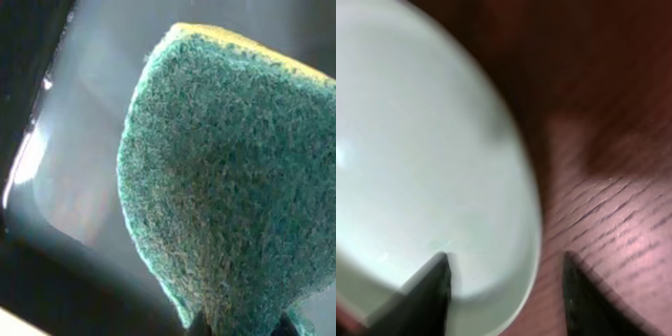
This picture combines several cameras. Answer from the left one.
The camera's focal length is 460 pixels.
How much farther into the scene does the surface at 43,221 lie than the surface at 319,117? Taking the surface at 319,117 as the reference, the surface at 43,221 is farther away by 15.8 centimeters.
How much farther into the scene does the surface at 87,258 lie than the surface at 251,225? Taking the surface at 251,225 as the reference, the surface at 87,258 is farther away by 15.3 centimeters.
How much farther into the scene does the surface at 53,290 lie than the surface at 231,76? Taking the surface at 231,76 as the reference, the surface at 53,290 is farther away by 14.6 centimeters.
How much farther into the scene does the surface at 100,29 lie than the green scouring sponge seen at 266,185? Taking the green scouring sponge seen at 266,185 as the reference, the surface at 100,29 is farther away by 12.8 centimeters.
What is the true 3D distance from the green scouring sponge seen at 266,185 to the surface at 251,225? The real-world distance between the green scouring sponge seen at 266,185 and the surface at 251,225 is approximately 0.7 centimeters.
Estimate the true distance between the surface at 319,117 and the surface at 87,258. The distance of the surface at 319,117 from the surface at 87,258 is about 17.5 centimeters.
